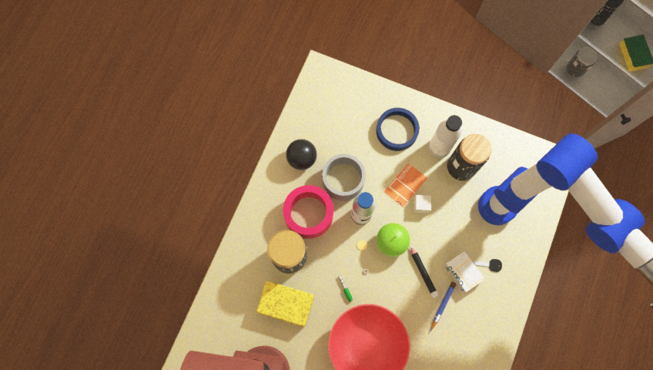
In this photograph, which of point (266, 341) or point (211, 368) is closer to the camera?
point (211, 368)

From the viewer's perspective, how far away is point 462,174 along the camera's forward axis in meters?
1.252

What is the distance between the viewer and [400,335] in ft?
3.897

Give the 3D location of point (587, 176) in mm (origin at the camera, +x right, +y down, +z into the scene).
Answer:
(403, -14, 919)

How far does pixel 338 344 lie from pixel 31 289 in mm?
1463

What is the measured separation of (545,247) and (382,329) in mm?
389

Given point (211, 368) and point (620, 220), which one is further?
point (620, 220)

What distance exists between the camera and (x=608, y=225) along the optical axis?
3.146 ft

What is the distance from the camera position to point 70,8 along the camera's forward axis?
2451 millimetres

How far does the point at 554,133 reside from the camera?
231.9cm

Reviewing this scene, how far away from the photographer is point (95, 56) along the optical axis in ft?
7.862

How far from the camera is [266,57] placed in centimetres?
239.7

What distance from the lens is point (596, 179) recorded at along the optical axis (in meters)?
0.930

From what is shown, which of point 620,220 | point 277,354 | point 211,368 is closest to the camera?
point 211,368

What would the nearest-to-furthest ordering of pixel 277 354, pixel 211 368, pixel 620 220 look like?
pixel 211 368, pixel 620 220, pixel 277 354

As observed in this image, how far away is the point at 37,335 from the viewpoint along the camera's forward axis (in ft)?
6.966

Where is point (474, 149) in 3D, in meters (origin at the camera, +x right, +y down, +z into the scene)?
(0.293, -0.071, 1.178)

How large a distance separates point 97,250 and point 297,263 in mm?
1320

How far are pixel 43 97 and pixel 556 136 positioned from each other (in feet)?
6.616

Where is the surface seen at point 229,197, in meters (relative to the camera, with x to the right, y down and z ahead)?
(-0.368, 0.048, 2.251)

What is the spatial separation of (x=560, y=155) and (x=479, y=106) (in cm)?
148.5

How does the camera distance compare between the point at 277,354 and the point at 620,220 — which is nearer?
the point at 620,220

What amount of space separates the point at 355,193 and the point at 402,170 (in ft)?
0.423
